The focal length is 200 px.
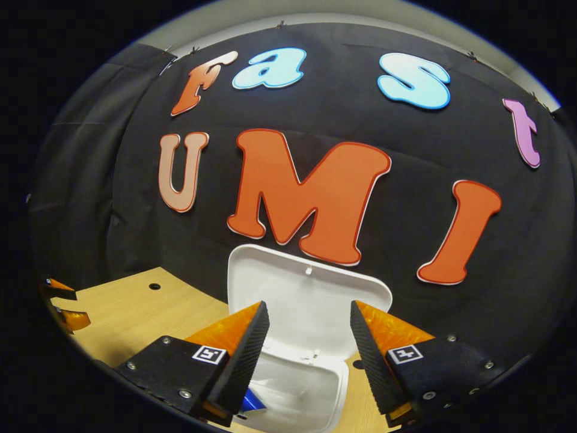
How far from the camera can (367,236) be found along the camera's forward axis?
359 mm

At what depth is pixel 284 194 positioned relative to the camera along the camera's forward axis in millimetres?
390

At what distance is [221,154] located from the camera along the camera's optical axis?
434 mm

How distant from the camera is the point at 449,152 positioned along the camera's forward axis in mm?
257

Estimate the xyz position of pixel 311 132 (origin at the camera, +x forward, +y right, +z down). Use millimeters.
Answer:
(349, 41, -189)

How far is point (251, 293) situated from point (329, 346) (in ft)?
0.398

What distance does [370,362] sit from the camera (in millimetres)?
65

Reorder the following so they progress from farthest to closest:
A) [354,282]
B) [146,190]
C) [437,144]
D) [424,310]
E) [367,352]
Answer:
[146,190], [424,310], [437,144], [354,282], [367,352]

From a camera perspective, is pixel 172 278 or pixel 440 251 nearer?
pixel 440 251

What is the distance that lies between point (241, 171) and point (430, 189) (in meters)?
0.399

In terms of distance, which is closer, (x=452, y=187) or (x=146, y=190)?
(x=452, y=187)

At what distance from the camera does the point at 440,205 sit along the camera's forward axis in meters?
0.290

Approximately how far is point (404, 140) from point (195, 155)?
507 millimetres

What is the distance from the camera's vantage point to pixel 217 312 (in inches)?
22.26

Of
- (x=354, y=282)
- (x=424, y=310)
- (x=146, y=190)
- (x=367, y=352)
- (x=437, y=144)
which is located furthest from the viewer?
(x=146, y=190)

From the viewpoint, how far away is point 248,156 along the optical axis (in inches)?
15.86

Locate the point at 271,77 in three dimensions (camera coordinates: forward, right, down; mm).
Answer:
(356, -54, -386)

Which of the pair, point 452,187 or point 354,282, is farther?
point 452,187

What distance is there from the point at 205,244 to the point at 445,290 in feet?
2.172

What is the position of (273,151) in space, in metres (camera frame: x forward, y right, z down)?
(0.379, -0.033, -0.152)

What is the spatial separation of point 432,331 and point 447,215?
404 mm

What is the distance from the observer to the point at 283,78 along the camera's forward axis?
0.346 meters

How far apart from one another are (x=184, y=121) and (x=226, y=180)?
301mm
